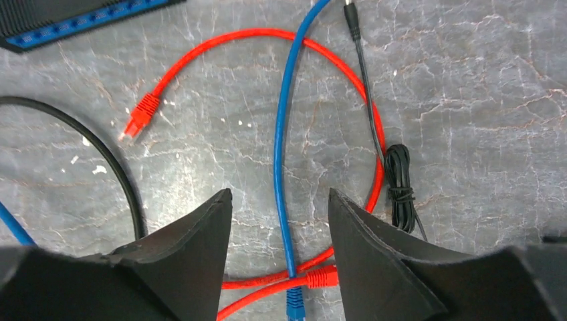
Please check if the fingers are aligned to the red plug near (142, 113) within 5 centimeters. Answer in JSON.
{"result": false}
